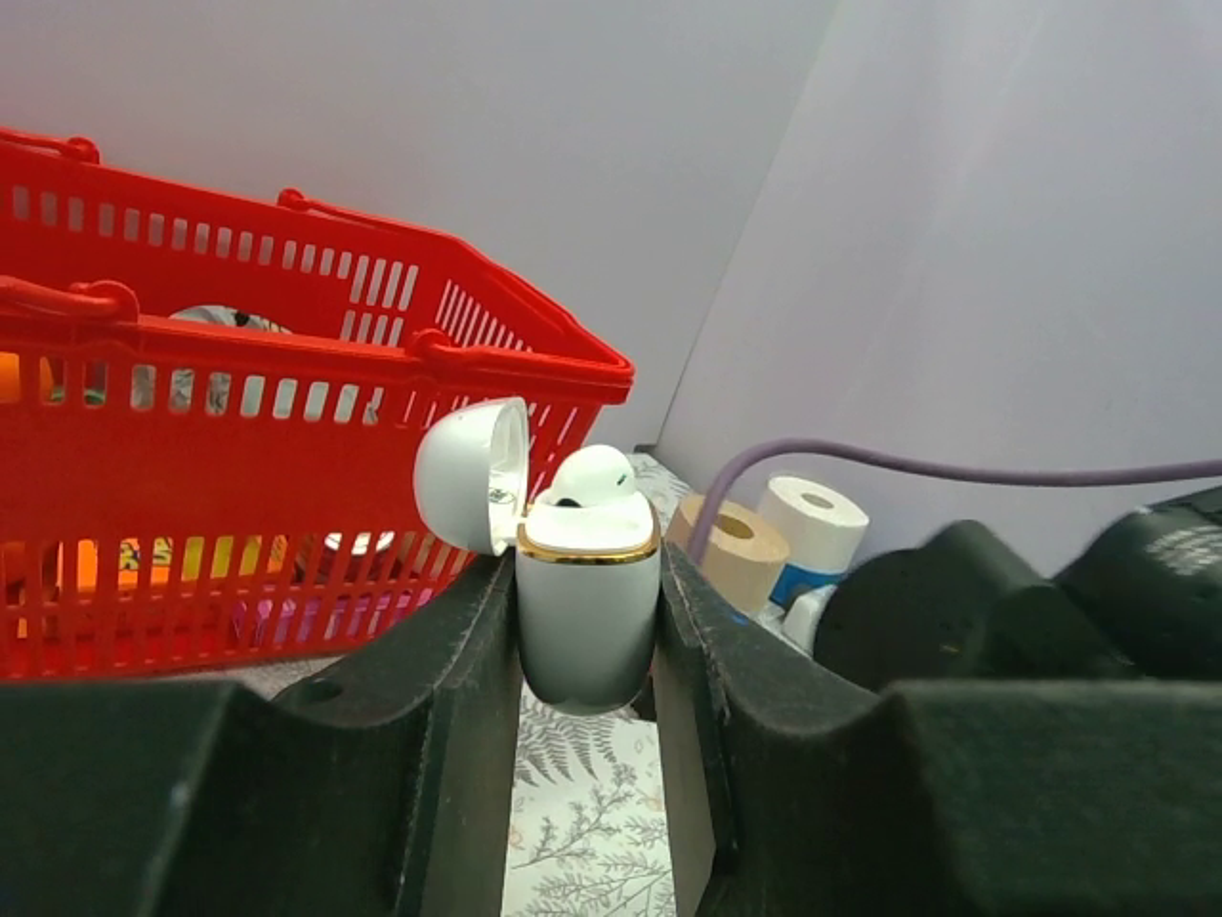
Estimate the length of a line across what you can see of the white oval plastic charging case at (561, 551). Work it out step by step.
Physical size ≈ 5.1 cm
Endpoints: (469, 407), (644, 679)
Apparent size = √((644 - 469)² + (679 - 407)²) = 323 px
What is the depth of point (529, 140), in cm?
73.6
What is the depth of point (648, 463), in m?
1.027
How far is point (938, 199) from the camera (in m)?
0.796
